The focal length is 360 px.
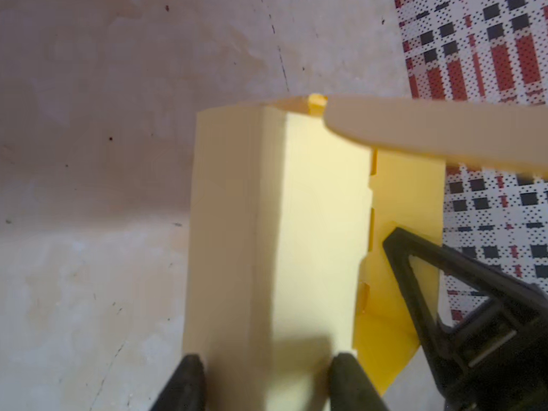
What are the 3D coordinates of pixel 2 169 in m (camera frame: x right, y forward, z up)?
(-0.131, 0.170, 0.017)

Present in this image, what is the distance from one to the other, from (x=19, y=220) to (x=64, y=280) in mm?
36

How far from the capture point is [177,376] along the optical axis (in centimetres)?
8.7

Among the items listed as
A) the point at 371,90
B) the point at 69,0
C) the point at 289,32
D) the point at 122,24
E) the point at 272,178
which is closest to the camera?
the point at 272,178

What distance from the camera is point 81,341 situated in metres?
0.192

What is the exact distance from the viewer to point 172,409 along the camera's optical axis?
0.252ft

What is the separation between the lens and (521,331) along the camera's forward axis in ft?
0.571

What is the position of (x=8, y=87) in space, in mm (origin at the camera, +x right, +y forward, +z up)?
(-133, 173, 56)

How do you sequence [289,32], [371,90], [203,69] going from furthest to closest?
[371,90] → [289,32] → [203,69]

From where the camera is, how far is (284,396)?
0.084m

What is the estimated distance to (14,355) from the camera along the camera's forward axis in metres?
0.171

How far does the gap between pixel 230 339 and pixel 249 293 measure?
0.014 metres

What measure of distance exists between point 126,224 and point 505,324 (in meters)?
0.208

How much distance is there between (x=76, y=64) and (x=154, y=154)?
6.5 cm

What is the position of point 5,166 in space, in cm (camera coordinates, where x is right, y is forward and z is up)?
(-13.0, 17.1, 1.8)

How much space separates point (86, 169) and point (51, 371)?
96mm

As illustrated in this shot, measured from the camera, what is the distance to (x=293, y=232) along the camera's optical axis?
3.17 inches

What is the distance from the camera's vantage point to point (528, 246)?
0.598m

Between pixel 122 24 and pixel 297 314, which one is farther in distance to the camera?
pixel 122 24

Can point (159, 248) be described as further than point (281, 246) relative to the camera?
Yes

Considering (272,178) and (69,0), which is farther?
(69,0)

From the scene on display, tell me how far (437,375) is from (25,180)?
0.229 m

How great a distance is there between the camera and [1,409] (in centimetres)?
16.6
